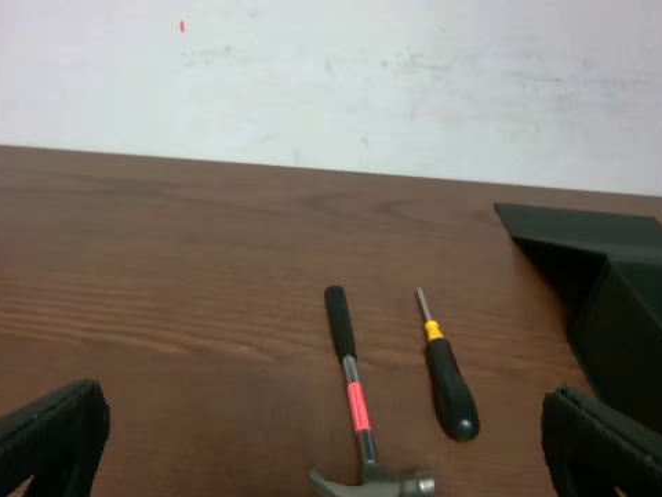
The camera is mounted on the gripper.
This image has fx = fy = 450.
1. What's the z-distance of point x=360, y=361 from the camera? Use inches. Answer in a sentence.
The z-distance from the camera to point x=360, y=361 is 12.9 inches.
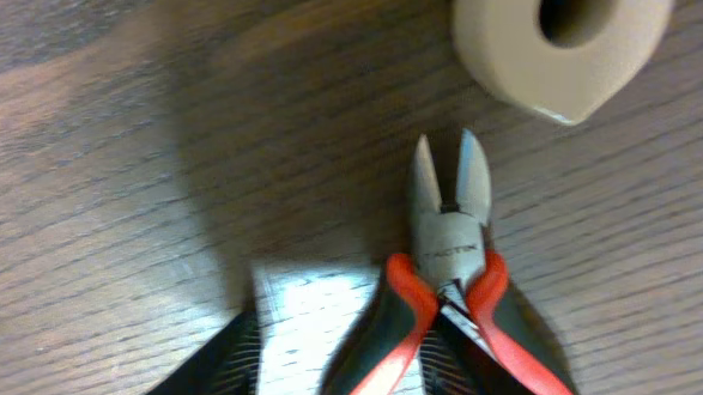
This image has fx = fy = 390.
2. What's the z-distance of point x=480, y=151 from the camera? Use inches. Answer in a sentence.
The z-distance from the camera to point x=480, y=151 is 3.0 inches.
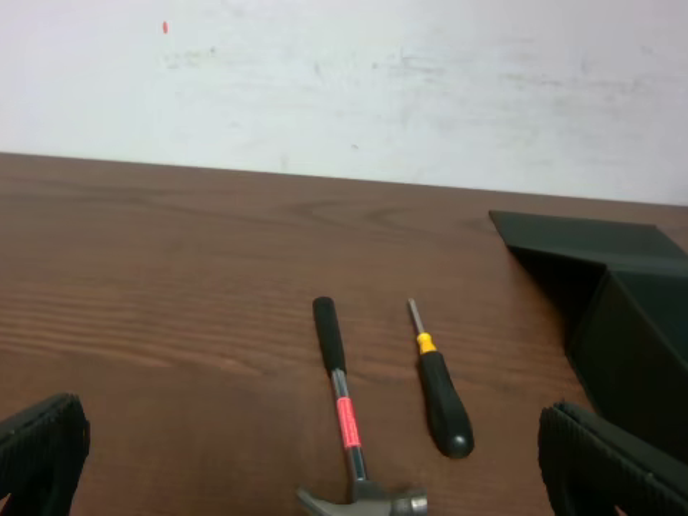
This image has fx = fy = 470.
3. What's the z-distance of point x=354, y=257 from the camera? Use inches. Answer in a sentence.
The z-distance from the camera to point x=354, y=257 is 18.0 inches.
